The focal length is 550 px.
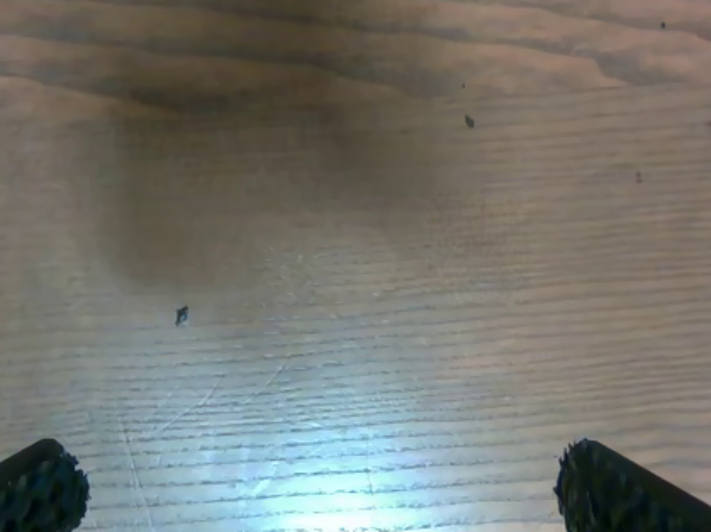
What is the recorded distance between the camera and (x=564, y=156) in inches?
8.64

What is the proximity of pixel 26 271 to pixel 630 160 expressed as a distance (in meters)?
0.23

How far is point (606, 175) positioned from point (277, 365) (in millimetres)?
148

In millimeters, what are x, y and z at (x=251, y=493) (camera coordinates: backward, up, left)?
(-204, -86, 39)

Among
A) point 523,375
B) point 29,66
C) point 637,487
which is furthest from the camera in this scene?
point 523,375

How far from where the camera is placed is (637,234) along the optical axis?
0.743 feet

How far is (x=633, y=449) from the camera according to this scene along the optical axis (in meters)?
0.23

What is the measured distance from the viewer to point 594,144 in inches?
8.72

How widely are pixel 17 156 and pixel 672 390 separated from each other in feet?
0.88

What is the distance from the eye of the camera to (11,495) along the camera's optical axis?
78 mm

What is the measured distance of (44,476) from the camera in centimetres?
8.9

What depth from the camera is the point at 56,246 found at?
0.19 meters

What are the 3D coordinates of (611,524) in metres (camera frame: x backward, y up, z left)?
(-0.087, -0.041, -0.040)

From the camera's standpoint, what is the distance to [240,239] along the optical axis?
0.20m

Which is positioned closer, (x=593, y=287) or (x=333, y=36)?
(x=333, y=36)

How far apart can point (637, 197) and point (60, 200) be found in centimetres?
21.9

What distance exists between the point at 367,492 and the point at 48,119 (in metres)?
0.18

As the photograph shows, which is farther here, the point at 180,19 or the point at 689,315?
the point at 689,315

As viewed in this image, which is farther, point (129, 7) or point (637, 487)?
point (129, 7)

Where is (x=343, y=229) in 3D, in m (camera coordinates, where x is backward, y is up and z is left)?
(-0.205, 0.013, 0.005)

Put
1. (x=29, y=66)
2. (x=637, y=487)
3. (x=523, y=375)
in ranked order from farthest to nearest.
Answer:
(x=523, y=375)
(x=29, y=66)
(x=637, y=487)

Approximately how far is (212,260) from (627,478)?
0.15m

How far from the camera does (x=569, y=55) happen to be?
0.22 m
